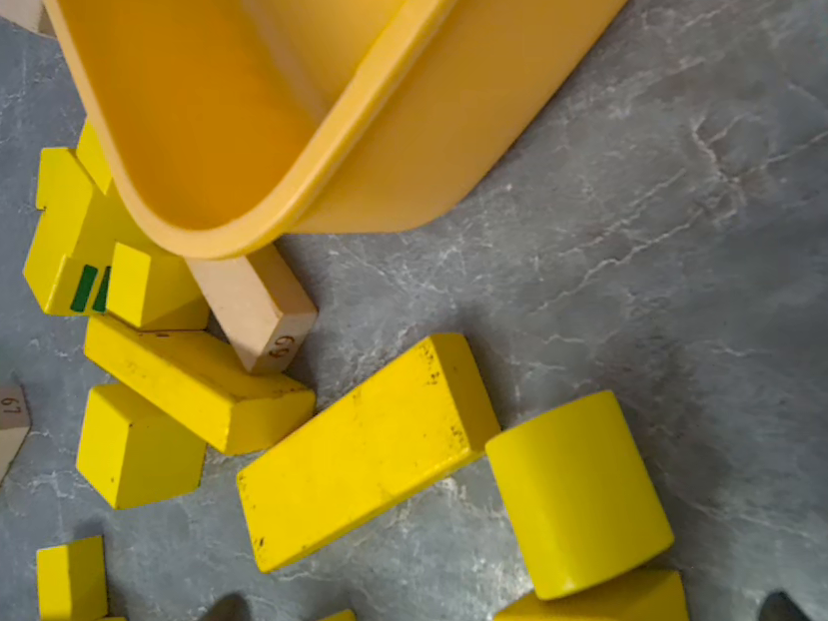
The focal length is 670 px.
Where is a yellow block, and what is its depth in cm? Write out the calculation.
Position in the image: (414, 424)
Edges: (333, 405), (393, 505)
Span in pixels = sqrt((393 - 333)^2 + (505 - 405)^2) = 117 px
Actual span ≈ 3.0 cm
Depth = focal length * actual span / span in pixels = 670 * 3.0 / 117 = 17.2 cm
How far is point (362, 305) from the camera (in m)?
0.202
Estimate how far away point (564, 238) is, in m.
0.164
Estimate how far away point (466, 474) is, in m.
0.177
